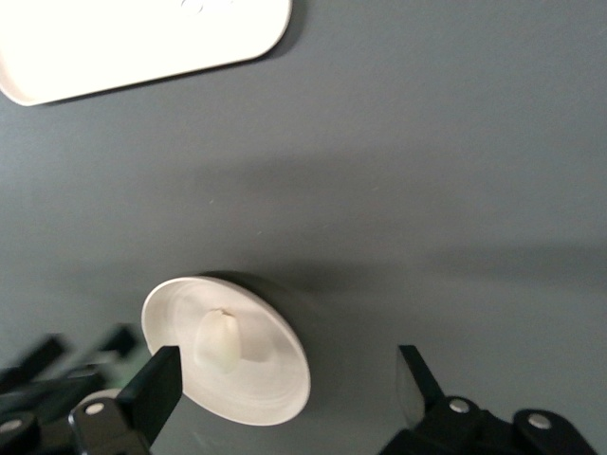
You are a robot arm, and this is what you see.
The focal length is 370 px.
<question>What is the distance between the camera and the bun at (218,343), in inches? A rough figure will do. Don't use digits.</question>
<answer>Sixteen inches.</answer>
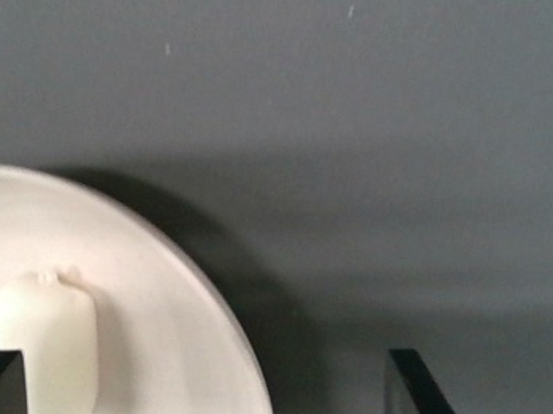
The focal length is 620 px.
<question>What is the distance between the camera and the plate at (152,408), in inches? A rough figure will do. Don't use digits.</question>
<answer>Ten inches.</answer>
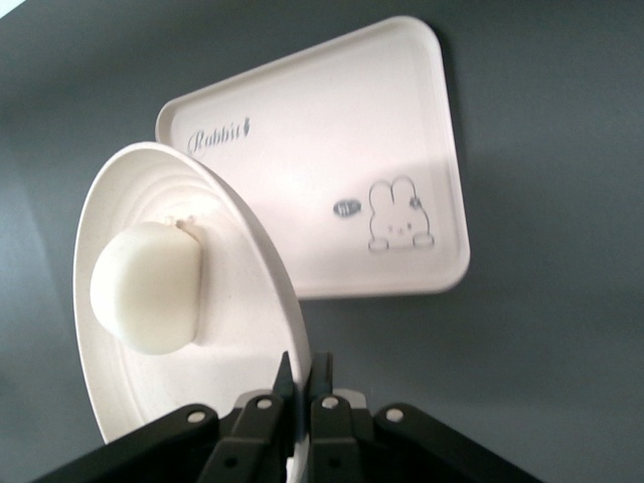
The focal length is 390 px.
<question>What is the distance between the camera and the bun at (149,287), in inches? A rough figure will do. Don't use digits.</question>
<answer>Seven inches.</answer>
